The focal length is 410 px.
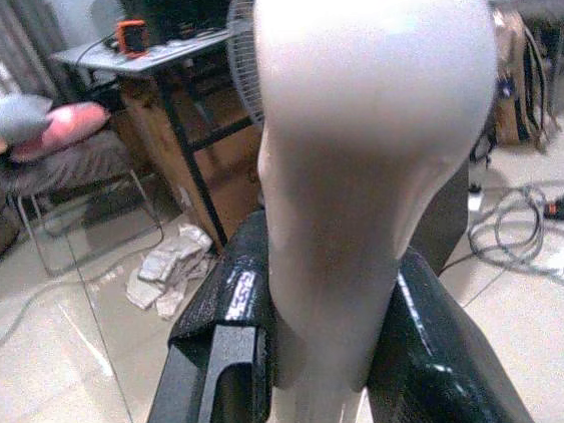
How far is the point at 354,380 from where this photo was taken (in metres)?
0.074

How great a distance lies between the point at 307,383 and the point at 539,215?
1.297 meters

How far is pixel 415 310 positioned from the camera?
0.061 m

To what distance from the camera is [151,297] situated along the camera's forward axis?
1253mm

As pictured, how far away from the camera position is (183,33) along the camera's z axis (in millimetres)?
1090

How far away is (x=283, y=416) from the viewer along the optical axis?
0.280ft

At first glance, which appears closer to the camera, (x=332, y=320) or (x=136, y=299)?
(x=332, y=320)

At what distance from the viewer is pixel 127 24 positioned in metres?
0.988

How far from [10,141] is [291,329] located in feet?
4.898

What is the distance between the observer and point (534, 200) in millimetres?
1202

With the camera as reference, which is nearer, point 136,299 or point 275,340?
point 275,340

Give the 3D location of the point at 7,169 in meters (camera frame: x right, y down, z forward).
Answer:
(-0.896, -0.136, 1.321)

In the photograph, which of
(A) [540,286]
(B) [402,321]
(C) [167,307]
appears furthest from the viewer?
(C) [167,307]

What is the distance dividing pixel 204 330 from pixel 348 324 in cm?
2.2

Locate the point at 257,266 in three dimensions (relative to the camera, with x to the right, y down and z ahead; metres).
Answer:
(-0.004, 0.009, 0.066)

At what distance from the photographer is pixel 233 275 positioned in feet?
0.211
